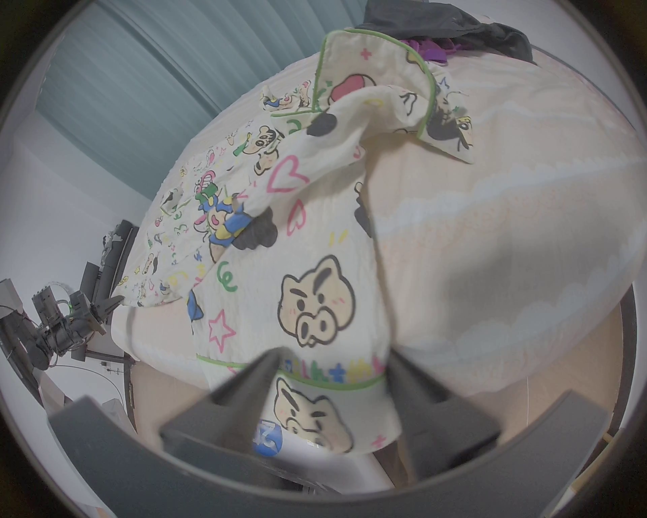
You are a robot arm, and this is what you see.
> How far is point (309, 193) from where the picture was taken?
I'd say 4 inches.
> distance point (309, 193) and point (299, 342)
Around 3 inches.
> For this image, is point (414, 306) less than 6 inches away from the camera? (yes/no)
yes
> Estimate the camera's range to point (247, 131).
It's about 10 inches away.
